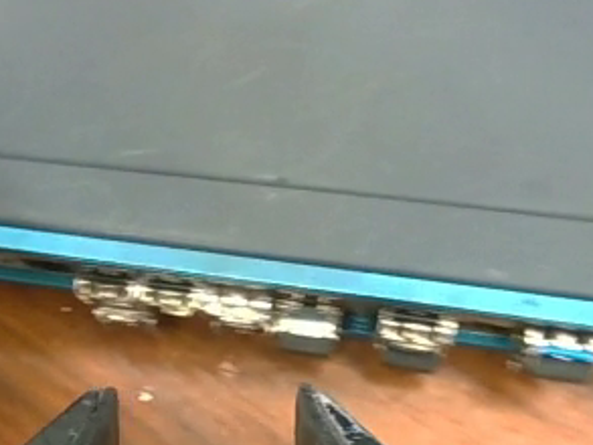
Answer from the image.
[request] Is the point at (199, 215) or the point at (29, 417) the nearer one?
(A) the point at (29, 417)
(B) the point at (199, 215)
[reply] (B) the point at (199, 215)
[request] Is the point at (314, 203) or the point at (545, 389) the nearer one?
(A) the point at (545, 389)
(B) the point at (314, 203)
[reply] (B) the point at (314, 203)
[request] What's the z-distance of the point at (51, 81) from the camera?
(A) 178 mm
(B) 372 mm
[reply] (A) 178 mm
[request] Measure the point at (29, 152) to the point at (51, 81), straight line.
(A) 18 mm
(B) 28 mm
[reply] (A) 18 mm
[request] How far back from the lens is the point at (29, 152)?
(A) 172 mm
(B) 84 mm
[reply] (A) 172 mm
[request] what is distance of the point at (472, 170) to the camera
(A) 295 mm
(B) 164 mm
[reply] (B) 164 mm
